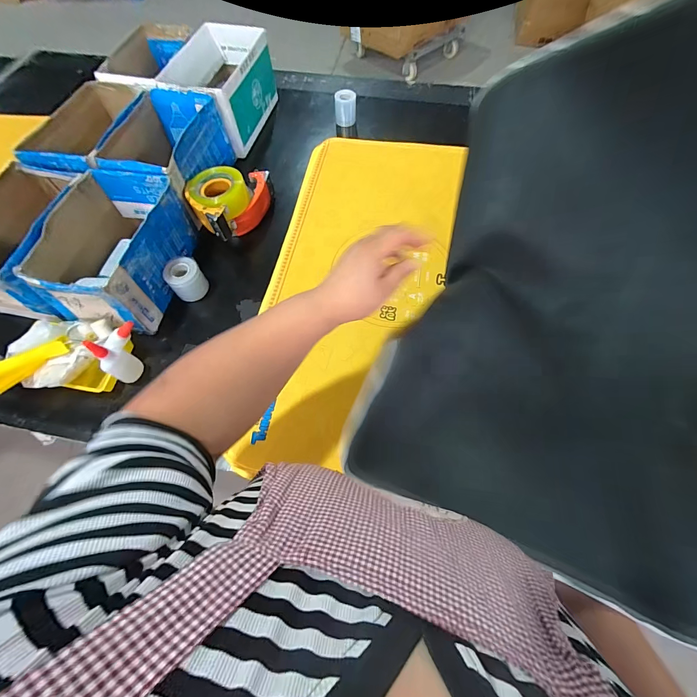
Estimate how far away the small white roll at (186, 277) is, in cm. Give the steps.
Edges: (172, 259), (200, 300)
Physical span ≈ 10.2 cm
Apparent span = sqrt((200 - 172)^2 + (300 - 259)^2) = 50 px
Focal length ≈ 320 px
Distance from the camera = focal length * physical span / apparent span = 320 * 10.2 / 50 = 65.3 cm
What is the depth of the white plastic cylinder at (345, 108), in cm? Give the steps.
Edges: (345, 89), (345, 127)
Physical span ≈ 11.1 cm
Apparent span = 127 - 89 = 38 px
Distance from the camera = focal length * physical span / apparent span = 320 * 11.1 / 38 = 93.5 cm
